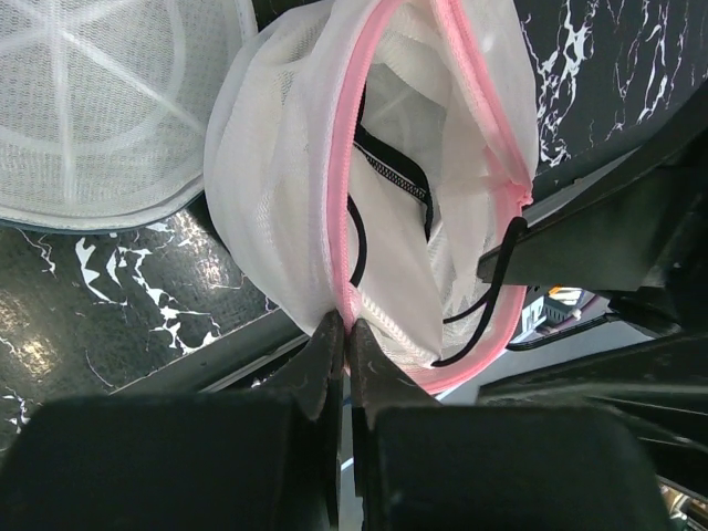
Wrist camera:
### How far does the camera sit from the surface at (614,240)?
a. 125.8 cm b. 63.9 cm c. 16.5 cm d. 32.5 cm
c

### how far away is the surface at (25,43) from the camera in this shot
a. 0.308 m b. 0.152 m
b

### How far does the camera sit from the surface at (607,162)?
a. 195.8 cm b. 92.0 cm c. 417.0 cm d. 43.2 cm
d

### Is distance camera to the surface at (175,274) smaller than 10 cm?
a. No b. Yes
a

